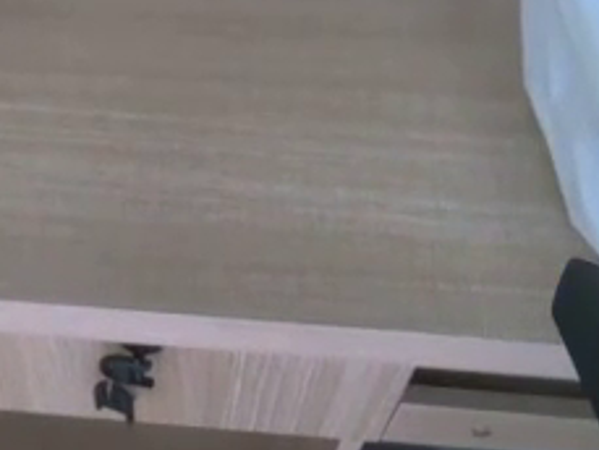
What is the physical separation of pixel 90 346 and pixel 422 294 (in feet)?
0.56

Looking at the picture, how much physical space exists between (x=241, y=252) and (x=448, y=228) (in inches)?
4.29

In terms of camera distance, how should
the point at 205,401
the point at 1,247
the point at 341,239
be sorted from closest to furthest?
the point at 1,247
the point at 341,239
the point at 205,401

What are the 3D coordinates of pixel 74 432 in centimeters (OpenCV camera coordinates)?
(-25.6, 23.9, 95.9)

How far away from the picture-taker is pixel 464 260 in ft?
1.51

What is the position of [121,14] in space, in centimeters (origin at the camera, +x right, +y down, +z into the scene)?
(-11.0, -13.0, 54.6)

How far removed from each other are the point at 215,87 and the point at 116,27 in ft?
0.26

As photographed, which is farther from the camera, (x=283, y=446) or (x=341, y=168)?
(x=283, y=446)

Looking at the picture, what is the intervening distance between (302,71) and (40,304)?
0.22m

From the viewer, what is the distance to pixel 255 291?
425 millimetres

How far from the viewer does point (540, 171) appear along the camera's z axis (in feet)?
1.67

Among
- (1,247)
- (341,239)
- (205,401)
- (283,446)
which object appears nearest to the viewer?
(1,247)

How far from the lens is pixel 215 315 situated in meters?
0.41

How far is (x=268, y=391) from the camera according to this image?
0.50 m

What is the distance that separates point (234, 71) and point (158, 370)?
0.593 ft

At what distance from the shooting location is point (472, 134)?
1.705ft

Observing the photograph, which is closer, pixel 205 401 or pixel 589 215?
pixel 589 215

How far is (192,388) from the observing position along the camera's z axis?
49.5 centimetres

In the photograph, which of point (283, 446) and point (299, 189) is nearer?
point (299, 189)

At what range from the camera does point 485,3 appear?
0.60 m

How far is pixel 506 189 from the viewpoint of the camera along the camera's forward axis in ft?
1.63

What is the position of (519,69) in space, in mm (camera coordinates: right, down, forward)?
(127, -89, 562)

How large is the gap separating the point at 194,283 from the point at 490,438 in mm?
238
